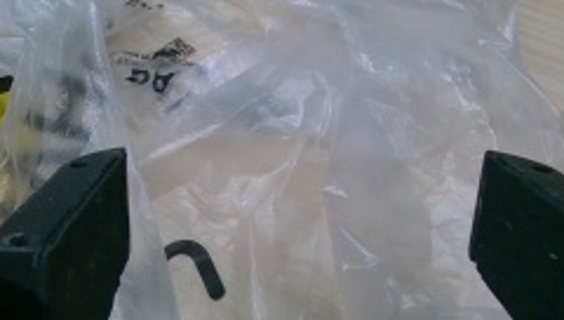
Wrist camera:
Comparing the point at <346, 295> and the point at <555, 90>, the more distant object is the point at <555, 90>.
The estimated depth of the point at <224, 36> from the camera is 24 cm.
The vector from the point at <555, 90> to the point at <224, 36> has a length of 14 cm.
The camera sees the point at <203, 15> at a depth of 24 cm.
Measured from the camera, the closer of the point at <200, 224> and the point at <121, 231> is the point at <121, 231>.
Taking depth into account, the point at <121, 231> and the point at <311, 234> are 10 cm apart.
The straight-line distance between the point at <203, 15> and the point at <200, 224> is 11 cm.
